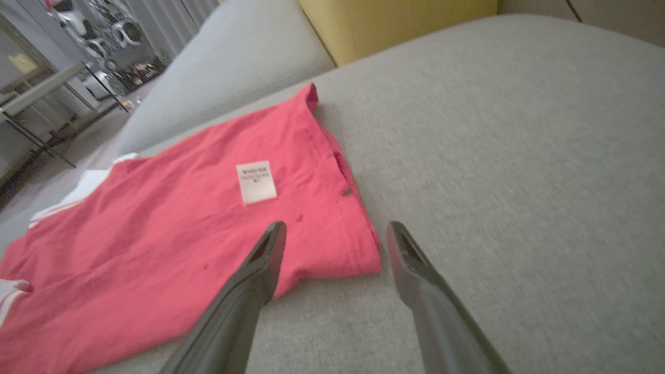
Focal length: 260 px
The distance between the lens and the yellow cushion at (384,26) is 45.2 cm.
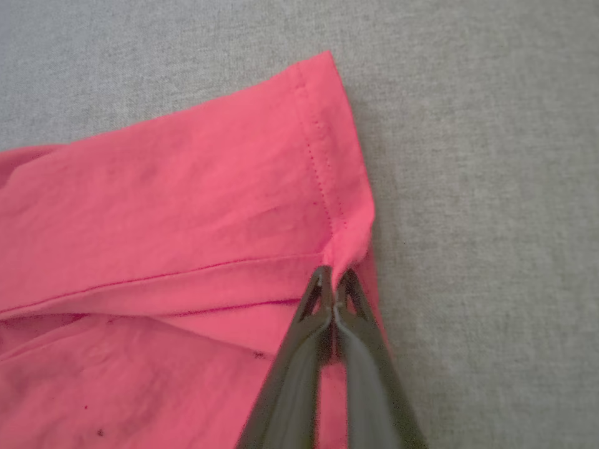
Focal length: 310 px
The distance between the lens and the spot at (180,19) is 15.9 cm.
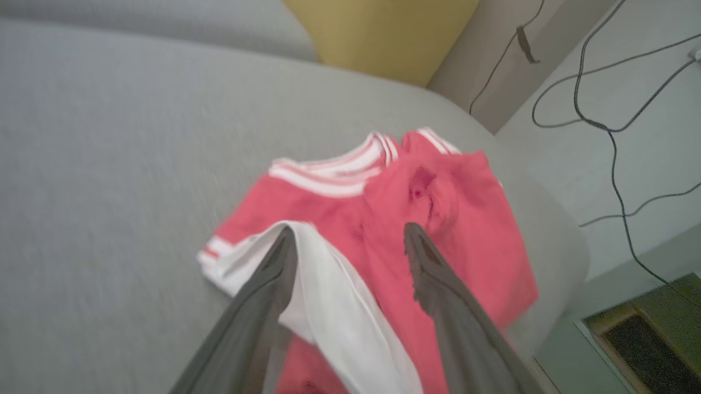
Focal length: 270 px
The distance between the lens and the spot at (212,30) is 45.9 cm.
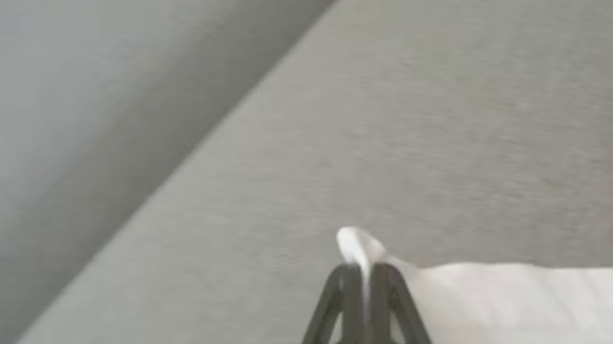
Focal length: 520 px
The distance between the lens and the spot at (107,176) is 39.1 cm.
